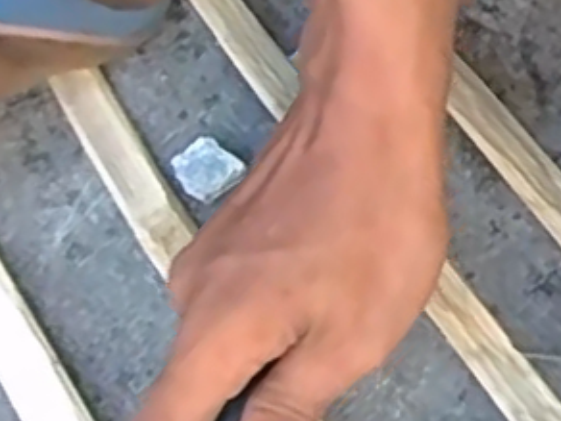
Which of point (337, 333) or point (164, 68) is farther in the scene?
point (164, 68)

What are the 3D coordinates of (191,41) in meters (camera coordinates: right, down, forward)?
(-0.039, -0.075, 0.477)

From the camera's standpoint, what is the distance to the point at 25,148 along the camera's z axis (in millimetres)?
475

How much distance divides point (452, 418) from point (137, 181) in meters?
0.158

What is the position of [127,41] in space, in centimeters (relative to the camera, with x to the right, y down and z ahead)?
(-6.4, -7.2, 46.1)

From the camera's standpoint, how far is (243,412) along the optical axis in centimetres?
32.5

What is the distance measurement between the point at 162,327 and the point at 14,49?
12.4cm

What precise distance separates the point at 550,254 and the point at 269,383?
0.514 feet

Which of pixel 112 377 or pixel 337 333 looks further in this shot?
pixel 112 377

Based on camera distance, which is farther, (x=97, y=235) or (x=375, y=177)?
(x=97, y=235)

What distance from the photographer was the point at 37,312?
451 mm

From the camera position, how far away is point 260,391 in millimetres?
323

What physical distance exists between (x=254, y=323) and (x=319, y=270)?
24mm

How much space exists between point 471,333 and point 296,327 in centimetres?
10.8

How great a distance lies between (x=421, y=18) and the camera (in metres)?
0.298

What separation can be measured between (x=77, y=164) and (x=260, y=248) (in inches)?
7.11

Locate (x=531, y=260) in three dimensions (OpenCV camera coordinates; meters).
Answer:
(0.101, 0.020, 0.427)

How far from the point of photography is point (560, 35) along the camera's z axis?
1.483 feet

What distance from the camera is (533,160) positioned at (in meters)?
0.411

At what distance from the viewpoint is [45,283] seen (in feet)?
1.495

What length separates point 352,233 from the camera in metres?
0.304
